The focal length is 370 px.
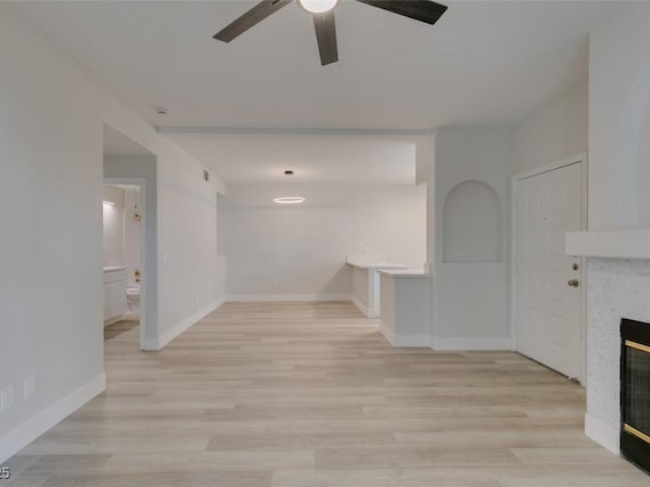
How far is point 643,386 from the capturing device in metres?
2.08

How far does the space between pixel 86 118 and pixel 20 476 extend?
2432 millimetres

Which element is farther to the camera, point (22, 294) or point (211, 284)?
point (211, 284)

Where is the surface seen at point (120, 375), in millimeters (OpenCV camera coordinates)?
(-1946, 1257, 3401)

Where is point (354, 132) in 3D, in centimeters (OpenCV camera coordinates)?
(33, -130, 426)

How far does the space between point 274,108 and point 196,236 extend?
3.05m

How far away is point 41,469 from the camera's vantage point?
1.95 metres

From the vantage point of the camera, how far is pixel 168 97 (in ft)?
10.8

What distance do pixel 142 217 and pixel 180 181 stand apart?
961 millimetres

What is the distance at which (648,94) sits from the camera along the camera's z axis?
84.1 inches

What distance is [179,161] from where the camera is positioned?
4.94m

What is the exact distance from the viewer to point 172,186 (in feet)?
15.5

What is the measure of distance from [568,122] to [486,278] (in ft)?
5.93

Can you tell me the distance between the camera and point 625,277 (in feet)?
7.06

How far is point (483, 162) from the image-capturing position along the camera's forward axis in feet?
14.3

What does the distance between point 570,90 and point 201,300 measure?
5658 millimetres

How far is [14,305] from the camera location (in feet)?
6.81

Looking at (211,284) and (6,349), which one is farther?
(211,284)

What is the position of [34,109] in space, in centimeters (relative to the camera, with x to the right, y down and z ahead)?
(-185, -86, 226)

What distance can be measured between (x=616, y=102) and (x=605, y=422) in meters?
1.92

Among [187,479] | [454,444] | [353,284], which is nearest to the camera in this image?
[187,479]

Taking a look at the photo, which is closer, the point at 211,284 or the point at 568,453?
the point at 568,453

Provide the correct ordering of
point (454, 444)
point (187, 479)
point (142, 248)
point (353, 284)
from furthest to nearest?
point (353, 284), point (142, 248), point (454, 444), point (187, 479)
